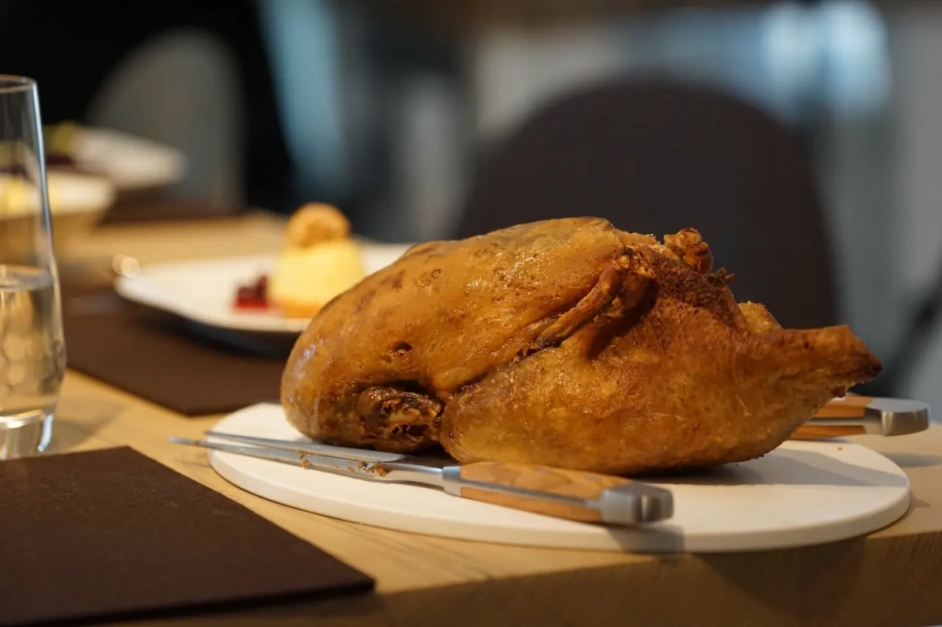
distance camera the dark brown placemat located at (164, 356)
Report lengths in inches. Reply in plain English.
In this image, the depth of the dark brown placemat located at (164, 356) is roughly 56.7 in.
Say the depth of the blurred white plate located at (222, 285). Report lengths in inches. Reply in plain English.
From the viewpoint of this photo, the blurred white plate located at (222, 285) is 64.2 in away.
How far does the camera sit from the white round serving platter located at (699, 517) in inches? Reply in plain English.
The white round serving platter located at (699, 517) sits 38.2 in from the camera.
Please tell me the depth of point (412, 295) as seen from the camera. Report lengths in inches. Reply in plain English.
Seen from the camera, point (412, 295) lies at a depth of 42.2 in.
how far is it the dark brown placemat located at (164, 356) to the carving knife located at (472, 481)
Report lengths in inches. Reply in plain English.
Measured point to point, the dark brown placemat located at (164, 356) and the carving knife located at (472, 481) are 19.4 in apart.
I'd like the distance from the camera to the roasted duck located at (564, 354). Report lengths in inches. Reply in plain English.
The roasted duck located at (564, 354) sits 40.1 in from the camera.
